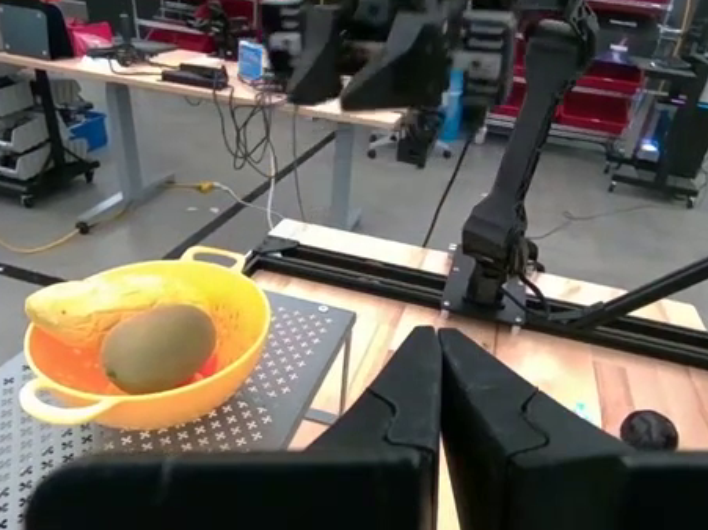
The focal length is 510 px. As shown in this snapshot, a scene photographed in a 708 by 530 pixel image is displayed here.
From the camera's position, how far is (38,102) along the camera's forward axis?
2.706 m

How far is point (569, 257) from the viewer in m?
2.740

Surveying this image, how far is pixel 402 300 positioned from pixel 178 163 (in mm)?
2941

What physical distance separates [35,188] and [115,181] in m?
0.448

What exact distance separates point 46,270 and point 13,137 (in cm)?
78.0

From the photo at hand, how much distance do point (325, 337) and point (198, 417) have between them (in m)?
0.146

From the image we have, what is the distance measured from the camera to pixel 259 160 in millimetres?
3224

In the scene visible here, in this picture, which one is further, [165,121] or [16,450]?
[165,121]

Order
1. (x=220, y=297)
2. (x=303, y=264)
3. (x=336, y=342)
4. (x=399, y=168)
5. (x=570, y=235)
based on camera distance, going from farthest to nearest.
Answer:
(x=399, y=168)
(x=570, y=235)
(x=303, y=264)
(x=336, y=342)
(x=220, y=297)

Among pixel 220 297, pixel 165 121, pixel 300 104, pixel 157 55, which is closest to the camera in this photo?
pixel 300 104

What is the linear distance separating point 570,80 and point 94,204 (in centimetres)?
278.4

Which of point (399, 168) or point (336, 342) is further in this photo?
point (399, 168)

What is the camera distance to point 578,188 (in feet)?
11.992

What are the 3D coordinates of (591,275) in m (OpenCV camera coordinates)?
(1.259, 0.054, 2.603)

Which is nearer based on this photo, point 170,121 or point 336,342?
point 336,342

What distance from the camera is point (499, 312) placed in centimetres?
73.7

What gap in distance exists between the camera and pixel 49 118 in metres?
2.728

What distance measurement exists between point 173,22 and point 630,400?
16.528ft

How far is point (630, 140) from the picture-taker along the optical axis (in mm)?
3803

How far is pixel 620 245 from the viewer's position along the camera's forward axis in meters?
2.916

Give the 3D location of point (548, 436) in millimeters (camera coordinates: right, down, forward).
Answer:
(24, 21, 60)

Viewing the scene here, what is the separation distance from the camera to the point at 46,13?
7.263 ft

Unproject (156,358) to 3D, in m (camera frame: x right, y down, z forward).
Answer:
(-0.119, 0.057, 0.318)
